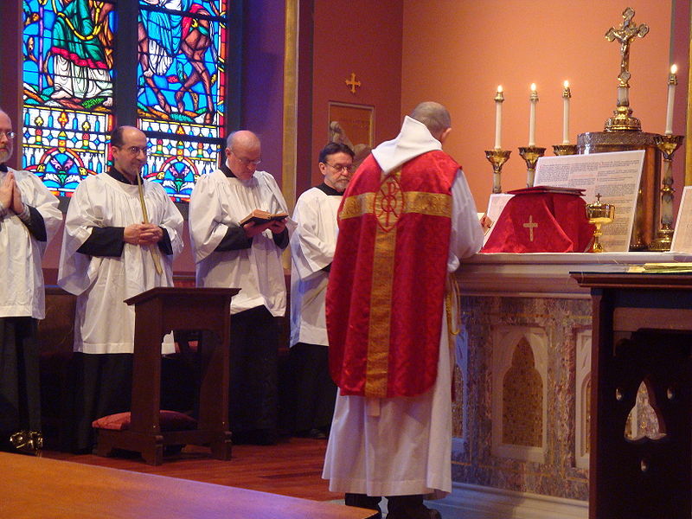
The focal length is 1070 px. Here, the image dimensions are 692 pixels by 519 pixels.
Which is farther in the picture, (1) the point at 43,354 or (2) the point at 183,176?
(2) the point at 183,176

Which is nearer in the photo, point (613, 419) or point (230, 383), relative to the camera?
point (613, 419)

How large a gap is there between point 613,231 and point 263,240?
276 cm

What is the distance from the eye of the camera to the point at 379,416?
4105mm

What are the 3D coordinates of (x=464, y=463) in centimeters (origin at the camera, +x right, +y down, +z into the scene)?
(49, 84, 442)

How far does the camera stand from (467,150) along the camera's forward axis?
30.6 ft

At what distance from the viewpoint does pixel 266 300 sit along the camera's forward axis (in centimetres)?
668

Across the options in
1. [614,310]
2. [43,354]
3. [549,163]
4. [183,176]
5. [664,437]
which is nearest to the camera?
[614,310]

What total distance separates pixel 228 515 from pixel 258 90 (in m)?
8.54

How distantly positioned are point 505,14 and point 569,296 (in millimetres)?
5528

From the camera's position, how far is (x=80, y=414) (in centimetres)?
614

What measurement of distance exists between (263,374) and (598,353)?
3805 mm

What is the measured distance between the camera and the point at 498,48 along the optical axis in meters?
9.19

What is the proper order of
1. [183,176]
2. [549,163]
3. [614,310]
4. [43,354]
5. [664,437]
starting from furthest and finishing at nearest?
[183,176] → [43,354] → [549,163] → [664,437] → [614,310]

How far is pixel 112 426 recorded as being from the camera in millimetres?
5863

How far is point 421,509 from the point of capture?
409 centimetres

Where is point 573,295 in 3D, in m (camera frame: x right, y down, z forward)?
(0.87, 0.14, 4.11)

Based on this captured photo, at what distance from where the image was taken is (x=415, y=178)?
4102 millimetres

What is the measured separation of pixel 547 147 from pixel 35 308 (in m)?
4.58

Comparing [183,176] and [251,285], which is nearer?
[251,285]

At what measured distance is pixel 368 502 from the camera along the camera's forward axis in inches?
165

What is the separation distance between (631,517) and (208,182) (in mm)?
3933

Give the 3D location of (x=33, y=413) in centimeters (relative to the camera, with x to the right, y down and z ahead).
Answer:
(-168, 83, 576)
